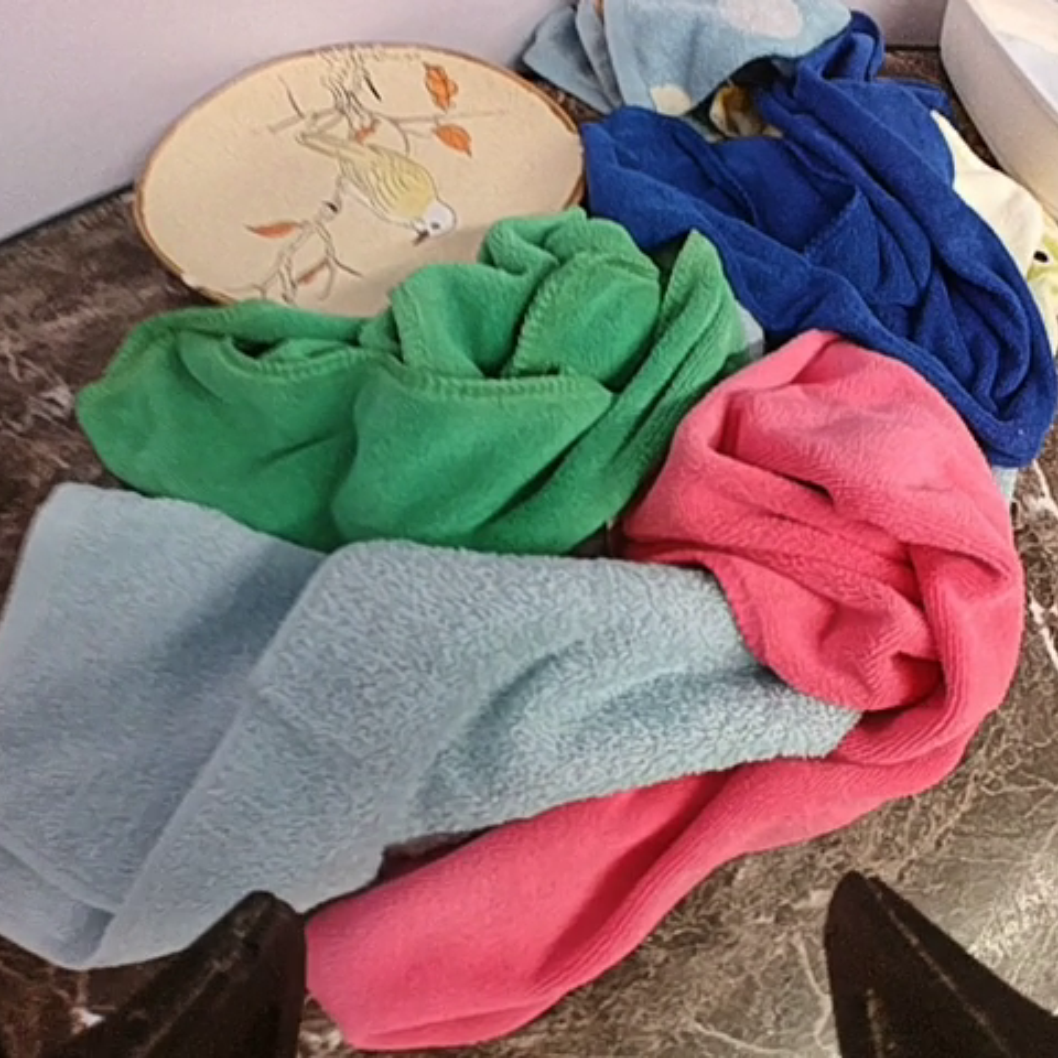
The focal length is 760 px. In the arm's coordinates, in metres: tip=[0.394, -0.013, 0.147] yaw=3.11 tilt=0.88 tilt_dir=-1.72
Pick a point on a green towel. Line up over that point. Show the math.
Green towel: pixel (497, 413)
Going straight down, the gripper lands at: (511, 904)
Gap right in the picture ~ -0.008 m
Gap up in the picture ~ 0.130 m
Picture right, in the arm's axes = (cos(yaw), sin(yaw)) = (cos(3.11), sin(3.11)) = (-1.000, 0.032)
Picture up, in the arm's axes = (-sin(yaw), cos(yaw)) = (-0.032, -1.000)
Move = gap right * picture right + gap up * picture up = -0.008 * (-1.000, 0.032) + 0.130 * (-0.032, -1.000) = (0.004, -0.130) m
Target = tip + move = (0.394, -0.013) + (0.004, -0.130) = (0.398, -0.143) m
Length of the move = sqrt(0.004**2 + (-0.130)**2) = 0.130 m
Lined up before moving (within 0.02 m)? 0.130 >= 0.02, so no
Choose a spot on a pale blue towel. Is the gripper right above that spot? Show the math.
Pale blue towel: pixel (653, 54)
Going straight down, the gripper lands at: (511, 904)
Gap right in the picture ~ 0.063 m
Gap up in the picture ~ 0.364 m
Picture right, in the arm's axes = (cos(yaw), sin(yaw)) = (cos(3.11), sin(3.11)) = (-1.000, 0.032)
Picture up, in the arm's axes = (-sin(yaw), cos(yaw)) = (-0.032, -1.000)
Move = gap right * picture right + gap up * picture up = 0.063 * (-1.000, 0.032) + 0.364 * (-0.032, -1.000) = (-0.075, -0.362) m
Target = tip + move = (0.394, -0.013) + (-0.075, -0.362) = (0.319, -0.375) m
Length of the move = sqrt((-0.075)**2 + (-0.362)**2) = 0.370 m
Lined up (within 0.02 m)? 0.370 >= 0.02, so no
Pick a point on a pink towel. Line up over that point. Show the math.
Pink towel: pixel (825, 483)
Going straight down, the gripper lands at: (511, 904)
Gap right in the picture ~ 0.075 m
Gap up in the picture ~ 0.099 m
Picture right, in the arm's axes = (cos(yaw), sin(yaw)) = (cos(3.11), sin(3.11)) = (-1.000, 0.032)
Picture up, in the arm's axes = (-sin(yaw), cos(yaw)) = (-0.032, -1.000)
Move = gap right * picture right + gap up * picture up = 0.075 * (-1.000, 0.032) + 0.099 * (-0.032, -1.000) = (-0.078, -0.097) m
Target = tip + move = (0.394, -0.013) + (-0.078, -0.097) = (0.316, -0.110) m
Length of the move = sqrt((-0.078)**2 + (-0.097)**2) = 0.124 m
Lined up before moving (within 0.02 m)? 0.124 >= 0.02, so no
